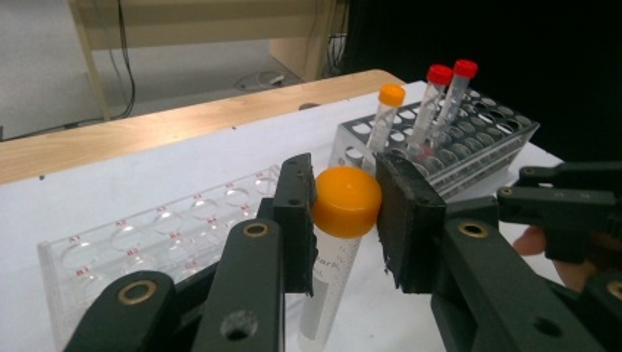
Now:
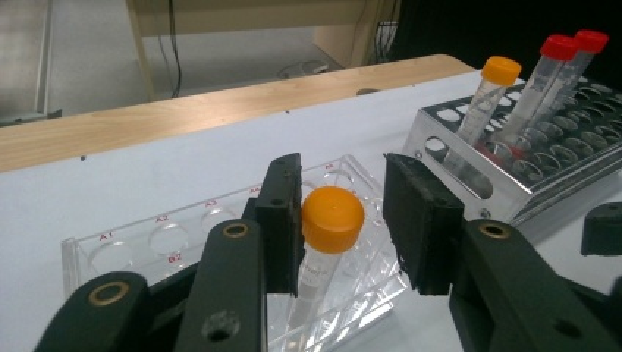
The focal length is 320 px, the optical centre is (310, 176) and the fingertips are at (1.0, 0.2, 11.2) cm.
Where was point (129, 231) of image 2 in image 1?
[94, 234]
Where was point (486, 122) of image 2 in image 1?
[387, 134]
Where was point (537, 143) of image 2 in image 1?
[430, 148]
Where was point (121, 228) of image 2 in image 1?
[86, 232]
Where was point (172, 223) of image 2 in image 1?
[129, 226]
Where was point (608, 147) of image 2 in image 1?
[483, 149]
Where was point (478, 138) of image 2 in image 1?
[385, 147]
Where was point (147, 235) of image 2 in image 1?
[109, 236]
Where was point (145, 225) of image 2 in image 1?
[107, 228]
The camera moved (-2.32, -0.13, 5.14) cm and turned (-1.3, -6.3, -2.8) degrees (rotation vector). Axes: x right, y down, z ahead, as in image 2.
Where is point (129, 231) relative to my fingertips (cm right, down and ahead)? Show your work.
Same point in image 1: (94, 234)
Lens distortion: small
With the camera's turn undone = (94, 234) rotated by (1.3, 6.3, 2.8) degrees = (140, 214)
Disparity in y = 214 - 231 = -17 px
Pixels from centre = 214 - 176 = 38 px
Depth = (focal length × move down - pixels from centre × move ahead) / disparity = (320 × (-0.13) - 38 × 5.14) / (-17) = (-41.6 - 195.32) / (-17) = -236.92 / (-17) = 13.9 cm
Right of the camera = (x - centre x) × depth / focal length = (129 - 310) × 13.9 / 320 = -7.9 cm
Down from the camera = (y - centre y) × depth / focal length = (231 - 176) × 13.9 / 320 = 2.4 cm
From the fingertips = (right, down, depth) - fingertips = (-7.9, 2.4, 13.9) - (1.0, 0.2, 11.2) = (-8.9, 2.2, 2.7) cm
Would closing now pinch that exact spot? no
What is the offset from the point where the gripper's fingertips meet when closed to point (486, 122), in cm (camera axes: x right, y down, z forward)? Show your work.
Same point in image 1: (387, 134)
Lens distortion: small
With the camera's turn undone = (387, 134) rotated by (1.3, 6.3, 2.8) degrees = (428, 130)
Disparity in x = 428 - 486 = -58 px
Pixels from centre = 428 - 310 = 118 px
Depth = (focal length × move right - pixels from centre × move ahead) / disparity = (320 × (-2.32) - 118 × 5.14) / (-58) = (-742.4 - 606.52) / (-58) = -1348.92 / (-58) = 23.3 cm
Right of the camera = (x - centre x) × depth / focal length = (486 - 310) × 23.3 / 320 = 12.8 cm
Down from the camera = (y - centre y) × depth / focal length = (122 - 176) × 23.3 / 320 = -3.9 cm
From the fingertips = (right, down, depth) - fingertips = (12.8, -3.9, 23.3) - (1.0, 0.2, 11.2) = (11.8, -4.1, 12.1) cm
Would closing now pinch that exact spot? no
